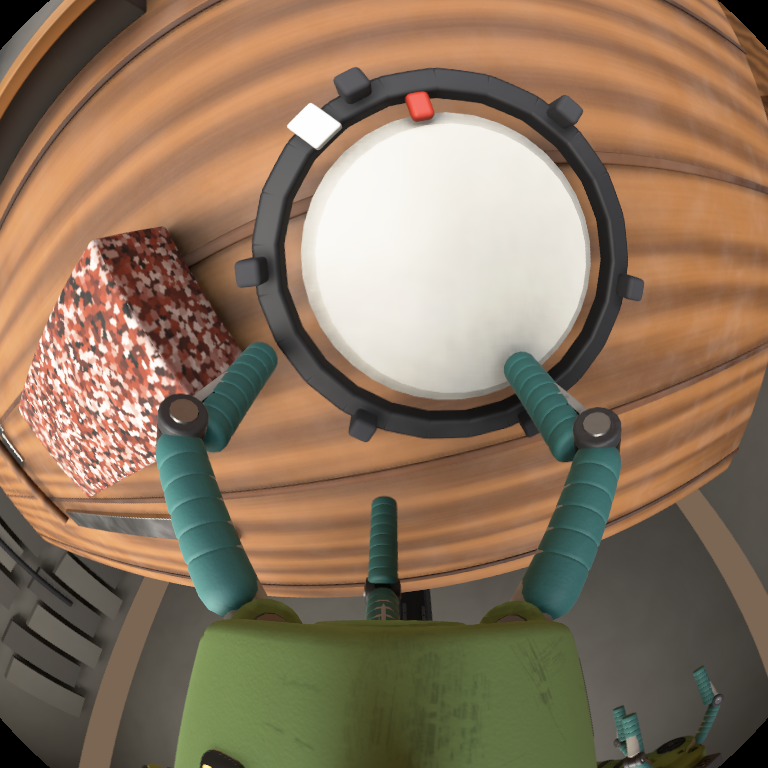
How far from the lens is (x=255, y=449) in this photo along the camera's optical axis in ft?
0.692

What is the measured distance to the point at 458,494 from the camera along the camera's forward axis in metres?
0.231

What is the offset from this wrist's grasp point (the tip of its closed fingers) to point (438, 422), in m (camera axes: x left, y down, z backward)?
(-0.022, 0.002, -0.004)

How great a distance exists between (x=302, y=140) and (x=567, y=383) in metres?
0.146

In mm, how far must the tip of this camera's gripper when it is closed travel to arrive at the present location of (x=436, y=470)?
107

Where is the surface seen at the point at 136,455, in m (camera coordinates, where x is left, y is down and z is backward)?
(0.149, 0.043, -0.139)

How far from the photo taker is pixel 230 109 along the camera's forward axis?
104mm

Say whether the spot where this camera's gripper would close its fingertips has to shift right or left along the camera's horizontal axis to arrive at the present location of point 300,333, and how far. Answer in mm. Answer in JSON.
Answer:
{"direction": "left", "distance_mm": 35}

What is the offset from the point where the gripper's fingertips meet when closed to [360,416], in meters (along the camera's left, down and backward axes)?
(0.012, -0.002, 0.005)

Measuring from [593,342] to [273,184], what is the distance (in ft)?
0.470

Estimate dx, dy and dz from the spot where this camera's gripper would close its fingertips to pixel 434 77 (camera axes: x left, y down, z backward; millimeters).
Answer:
(-15, -121, 62)

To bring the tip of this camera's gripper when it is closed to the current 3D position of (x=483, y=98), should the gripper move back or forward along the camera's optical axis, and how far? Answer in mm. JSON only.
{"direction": "back", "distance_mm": 57}

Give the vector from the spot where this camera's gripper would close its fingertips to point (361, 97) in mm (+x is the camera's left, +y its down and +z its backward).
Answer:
(10, -111, 58)

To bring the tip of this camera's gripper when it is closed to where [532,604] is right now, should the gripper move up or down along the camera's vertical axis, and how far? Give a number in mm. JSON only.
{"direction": "down", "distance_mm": 27}

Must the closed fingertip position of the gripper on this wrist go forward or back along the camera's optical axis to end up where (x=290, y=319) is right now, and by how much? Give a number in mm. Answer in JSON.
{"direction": "back", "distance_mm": 18}

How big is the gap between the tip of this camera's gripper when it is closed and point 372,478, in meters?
0.103

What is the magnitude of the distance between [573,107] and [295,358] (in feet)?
0.478

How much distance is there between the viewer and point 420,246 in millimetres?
99

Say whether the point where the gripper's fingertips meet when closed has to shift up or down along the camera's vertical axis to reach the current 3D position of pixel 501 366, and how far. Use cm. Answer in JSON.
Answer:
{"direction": "up", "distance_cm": 2.2}

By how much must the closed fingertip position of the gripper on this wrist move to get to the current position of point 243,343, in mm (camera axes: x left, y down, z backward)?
(87, -40, -42)
